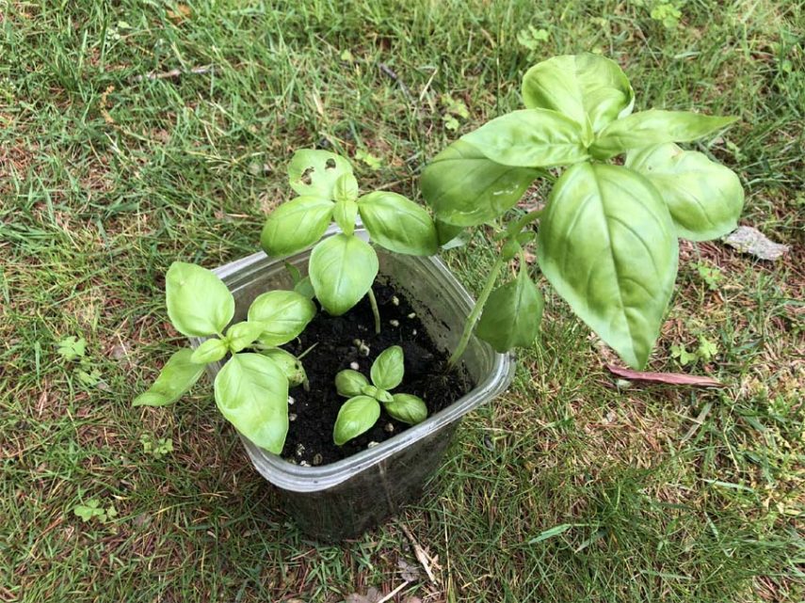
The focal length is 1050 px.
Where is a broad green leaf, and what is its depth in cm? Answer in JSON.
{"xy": [611, 254], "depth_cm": 34.0}
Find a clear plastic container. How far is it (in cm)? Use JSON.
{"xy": [400, 454], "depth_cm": 45.2}
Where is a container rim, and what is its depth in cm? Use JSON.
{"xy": [396, 442], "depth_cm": 42.1}
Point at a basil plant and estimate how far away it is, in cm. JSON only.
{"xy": [585, 203], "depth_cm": 34.5}
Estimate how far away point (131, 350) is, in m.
0.564
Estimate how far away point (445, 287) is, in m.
0.459
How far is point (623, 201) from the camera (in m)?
0.343
